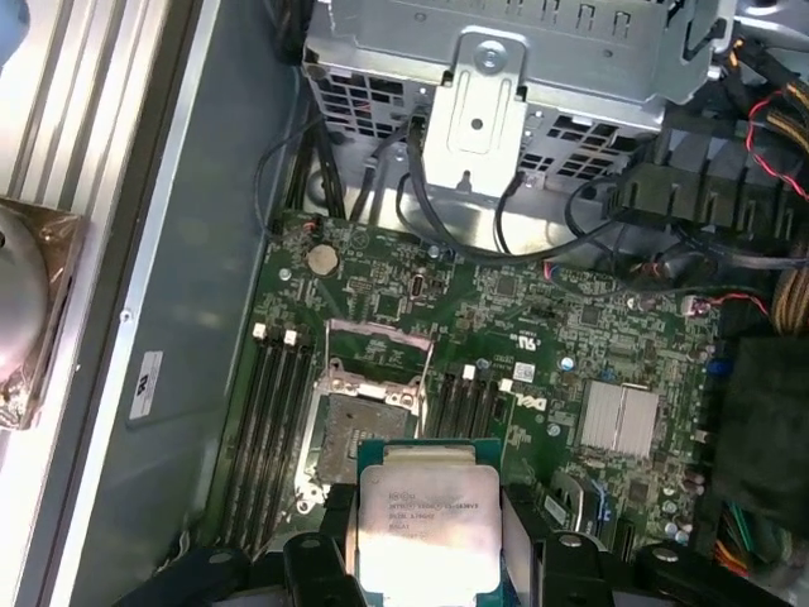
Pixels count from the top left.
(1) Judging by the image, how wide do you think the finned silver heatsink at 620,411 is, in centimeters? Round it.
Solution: 5 cm
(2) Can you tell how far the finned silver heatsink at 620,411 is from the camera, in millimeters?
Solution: 317 mm
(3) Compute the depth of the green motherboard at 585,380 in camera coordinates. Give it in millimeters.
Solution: 327 mm
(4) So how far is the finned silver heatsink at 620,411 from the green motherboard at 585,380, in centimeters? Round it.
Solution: 3 cm
